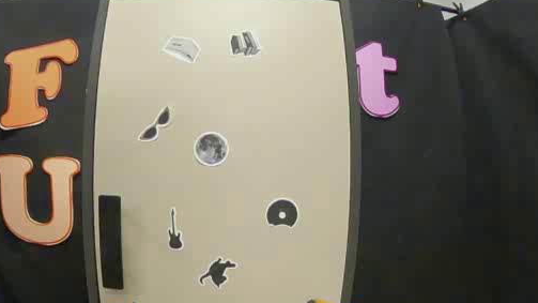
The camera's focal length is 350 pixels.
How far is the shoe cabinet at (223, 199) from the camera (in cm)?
47.8
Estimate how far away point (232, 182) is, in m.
0.466
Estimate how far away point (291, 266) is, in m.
0.463
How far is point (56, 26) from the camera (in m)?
1.071
